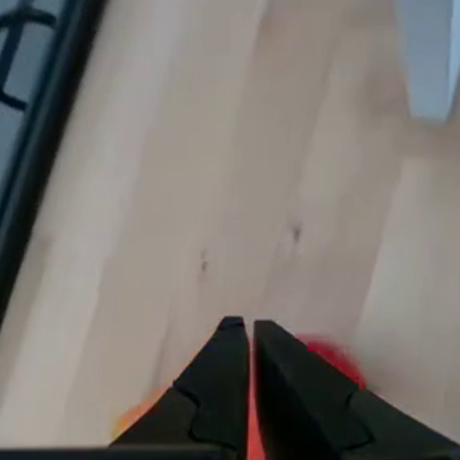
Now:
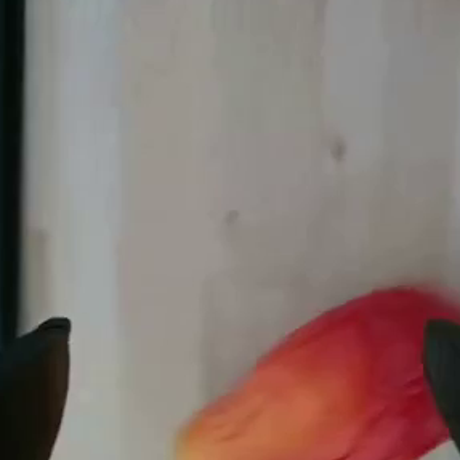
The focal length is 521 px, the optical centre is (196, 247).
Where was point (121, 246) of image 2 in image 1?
[110, 263]
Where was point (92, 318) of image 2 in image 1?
[68, 316]
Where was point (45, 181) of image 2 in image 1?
[62, 197]
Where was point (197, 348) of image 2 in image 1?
[149, 360]
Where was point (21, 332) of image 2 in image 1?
[3, 315]
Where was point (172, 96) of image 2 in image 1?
[183, 160]
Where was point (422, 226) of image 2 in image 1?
[342, 303]
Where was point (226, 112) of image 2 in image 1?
[221, 183]
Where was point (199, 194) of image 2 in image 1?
[184, 239]
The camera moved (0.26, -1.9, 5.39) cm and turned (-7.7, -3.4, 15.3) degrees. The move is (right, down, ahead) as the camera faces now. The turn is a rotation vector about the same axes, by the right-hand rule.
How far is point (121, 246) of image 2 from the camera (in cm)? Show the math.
Match in image 1: (110, 263)
Lens distortion: small
Corrected for the turn = (110, 263) rotated by (7.7, 3.4, -15.3) degrees = (139, 212)
Shift in y = 212 - 246 = -34 px
Pixels from centre = 212 - 247 = -35 px
Depth = (focal length * move down - pixels from centre * move ahead) / shift = (521 * (-1.9) - (-35) * 5.39) / (-34) = (-989.9 - (-188.65)) / (-34) = -801.25 / (-34) = 23.6 cm
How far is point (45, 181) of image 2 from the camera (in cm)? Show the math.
Match in image 1: (62, 197)
Lens distortion: small
Corrected for the turn = (62, 197) rotated by (7.7, 3.4, -15.3) degrees = (74, 161)
Shift in x = 74 - 45 = 29 px
Pixels from centre = 74 - 196 = -122 px
Depth = (focal length * move right - pixels from centre * move ahead) / shift = (521 * 0.26 - (-122) * 5.39) / 29 = (135.46 - (-657.58)) / 29 = 793.04 / 29 = 27.3 cm
